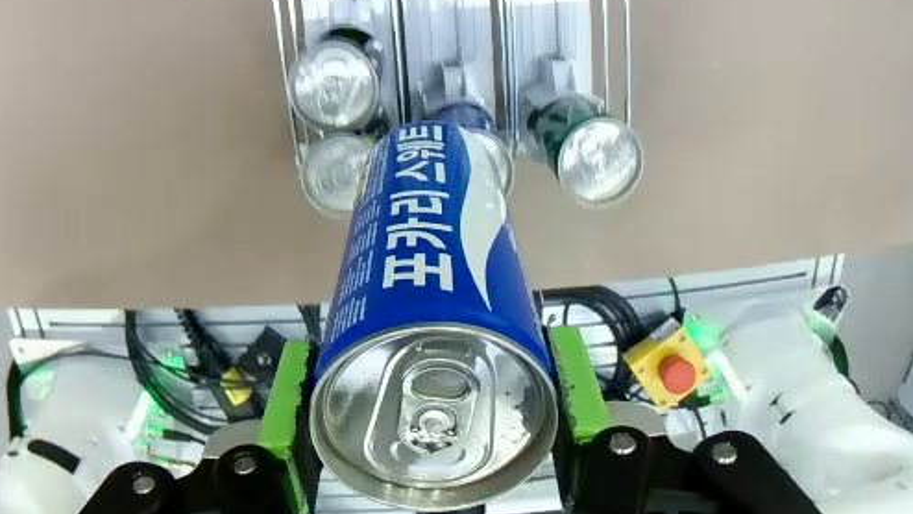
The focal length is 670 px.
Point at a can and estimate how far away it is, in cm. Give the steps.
Pixel: (433, 415)
Endpoints: (329, 316), (536, 316)
Apparent size = 536 - 329 = 207 px
True size ≈ 4.2 cm
Depth = focal length × true size / apparent size = 670 × 4.2 / 207 = 13.6 cm
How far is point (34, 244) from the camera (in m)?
0.558
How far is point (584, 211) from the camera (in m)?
0.533
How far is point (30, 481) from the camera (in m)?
0.548
